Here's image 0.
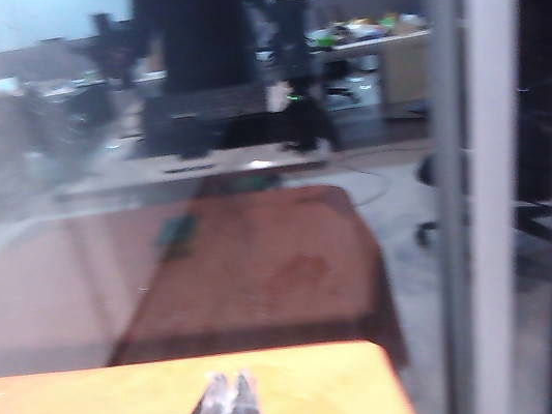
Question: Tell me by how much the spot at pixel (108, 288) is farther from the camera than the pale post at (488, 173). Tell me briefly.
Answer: 34.4 centimeters behind.

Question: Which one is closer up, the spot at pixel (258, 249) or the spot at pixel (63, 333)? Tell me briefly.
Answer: The spot at pixel (63, 333), it seems.

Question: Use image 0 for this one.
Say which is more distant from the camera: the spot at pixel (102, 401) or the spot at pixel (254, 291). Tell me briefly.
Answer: The spot at pixel (254, 291), it's more distant.

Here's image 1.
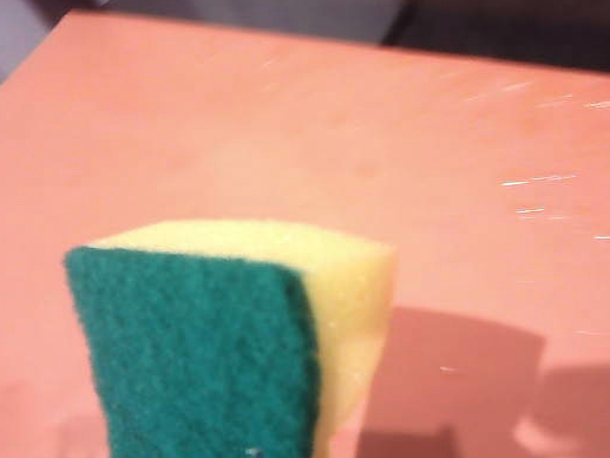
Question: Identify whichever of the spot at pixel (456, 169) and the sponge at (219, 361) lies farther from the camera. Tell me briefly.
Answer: That's the spot at pixel (456, 169).

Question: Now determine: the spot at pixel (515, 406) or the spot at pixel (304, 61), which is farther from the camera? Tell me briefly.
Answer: The more distant is the spot at pixel (304, 61).

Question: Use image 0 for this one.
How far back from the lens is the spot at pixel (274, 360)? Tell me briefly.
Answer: The spot at pixel (274, 360) sits about 55.0 centimeters away.

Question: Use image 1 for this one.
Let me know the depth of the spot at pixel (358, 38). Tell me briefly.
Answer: About 42.5 centimeters.

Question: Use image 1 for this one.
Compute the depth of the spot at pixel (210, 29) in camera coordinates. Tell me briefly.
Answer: Depth: 47.4 centimeters.

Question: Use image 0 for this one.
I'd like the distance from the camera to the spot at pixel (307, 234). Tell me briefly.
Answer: Estimated at 84.2 centimeters.

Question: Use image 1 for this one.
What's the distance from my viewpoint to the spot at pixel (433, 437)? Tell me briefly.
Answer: 23.9 centimeters.

